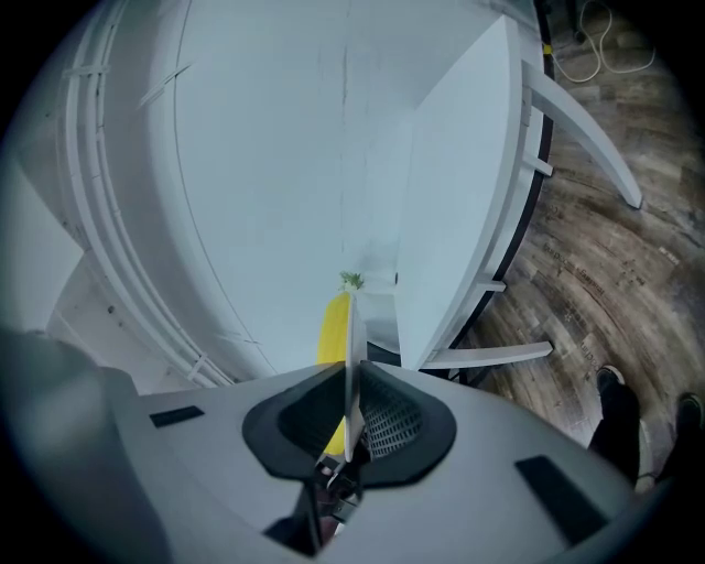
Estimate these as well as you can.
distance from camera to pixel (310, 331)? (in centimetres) 149.5 cm
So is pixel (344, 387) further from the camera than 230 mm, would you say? Nope
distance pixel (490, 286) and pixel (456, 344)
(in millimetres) 778 mm
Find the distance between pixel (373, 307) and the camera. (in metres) 1.209 m
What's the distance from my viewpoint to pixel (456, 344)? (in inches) 55.8 in
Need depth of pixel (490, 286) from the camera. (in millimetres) 909 mm
